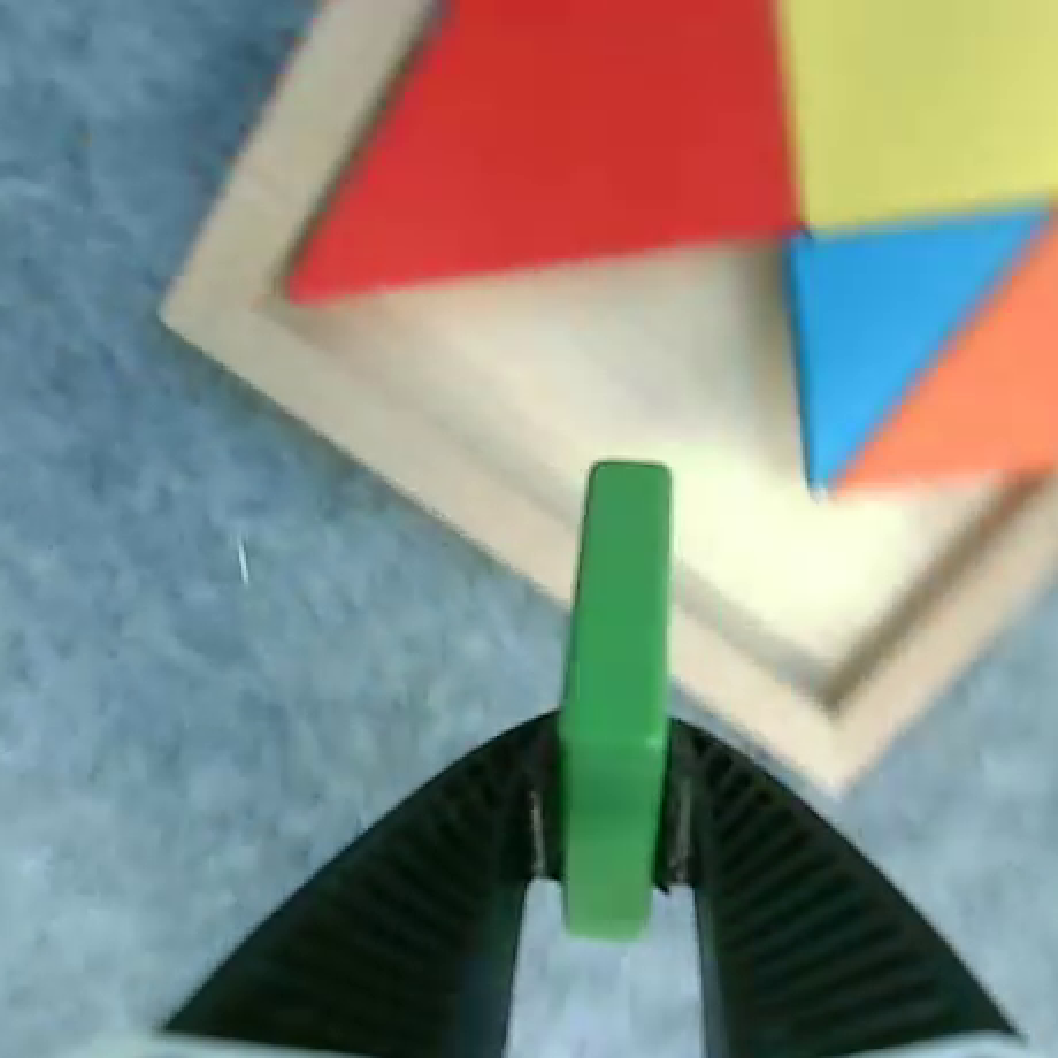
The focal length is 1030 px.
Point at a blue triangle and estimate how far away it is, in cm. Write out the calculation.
Position in the image: (886, 311)
Endpoints: (799, 240), (939, 356)
Size in the image = √((939 - 799)² + (356 - 240)²) = 182 px
Real size ≈ 2.4 cm
Distance = focal length · real size / size in the image = 1030 · 2.4 / 182 = 13.6 cm
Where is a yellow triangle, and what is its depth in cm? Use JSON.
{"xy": [1013, 95], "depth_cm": 12.6}
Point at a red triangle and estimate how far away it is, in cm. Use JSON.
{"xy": [564, 139], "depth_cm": 12.8}
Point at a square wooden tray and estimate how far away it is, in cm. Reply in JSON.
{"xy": [325, 380], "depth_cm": 14.3}
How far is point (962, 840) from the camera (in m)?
0.177
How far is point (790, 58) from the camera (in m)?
0.125
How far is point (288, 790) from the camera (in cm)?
17.4
